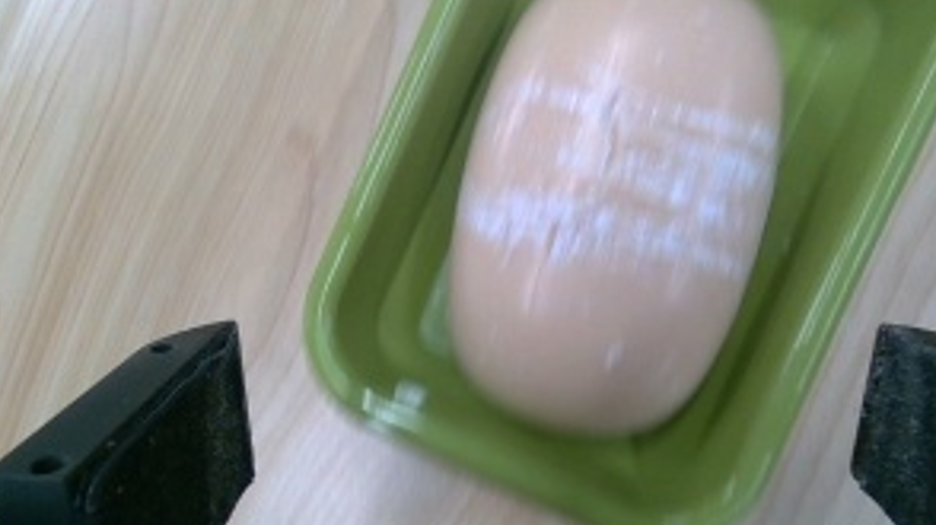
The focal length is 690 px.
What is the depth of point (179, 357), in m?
0.083
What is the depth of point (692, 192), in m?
0.119
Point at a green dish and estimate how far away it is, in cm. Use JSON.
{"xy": [905, 154], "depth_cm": 12.1}
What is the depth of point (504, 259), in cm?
12.2
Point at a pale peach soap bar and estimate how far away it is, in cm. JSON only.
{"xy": [619, 186], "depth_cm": 11.9}
